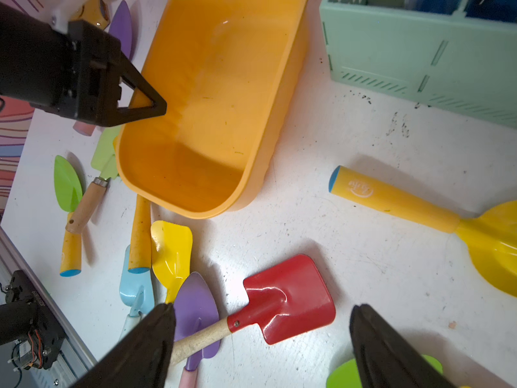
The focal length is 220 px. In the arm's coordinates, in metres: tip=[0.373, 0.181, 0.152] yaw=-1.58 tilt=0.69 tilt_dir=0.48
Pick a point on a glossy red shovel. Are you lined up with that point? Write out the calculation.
Glossy red shovel: at (286, 299)
Spot straight below the gripper: (315, 267)
Error right in the picture ≈ -0.032 m
Error up in the picture ≈ -0.035 m
Picture right, in the arm's axes = (cos(yaw), sin(yaw)) = (cos(-1.58), sin(-1.58)) = (-0.009, -1.000)
Picture up, in the arm's axes = (-sin(yaw), cos(yaw)) = (1.000, -0.009)
Move = error right × picture right + error up × picture up = -0.032 × (-0.009, -1.000) + (-0.035) × (1.000, -0.009) = (-0.035, 0.032) m
New position = tip + move = (0.373, 0.181) + (-0.035, 0.032) = (0.338, 0.213) m
Distance to move = √((-0.035)² + 0.032²) = 0.047 m
Lined up (within 0.02 m)? 0.047 ≥ 0.02, so no
